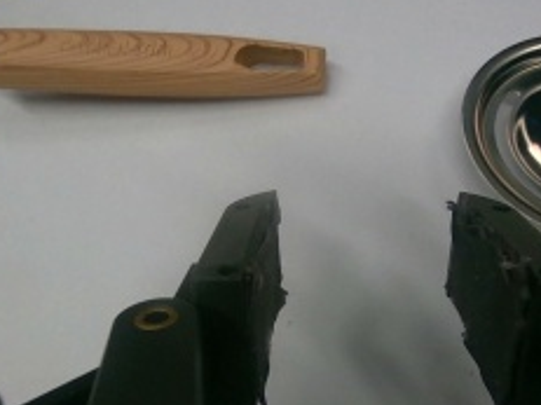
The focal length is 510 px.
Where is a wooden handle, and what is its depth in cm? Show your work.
Position in the image: (104, 64)
Opposite edges: (140, 94), (143, 33)
Span in pixels = sqrt((143 - 140)^2 + (94 - 33)^2) = 61 px
Actual span: about 2.0 cm
Depth = focal length * actual span / span in pixels = 510 * 2.0 / 61 = 16.7 cm
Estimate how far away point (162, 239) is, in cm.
15.7
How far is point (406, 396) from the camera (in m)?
0.127
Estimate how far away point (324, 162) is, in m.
0.164
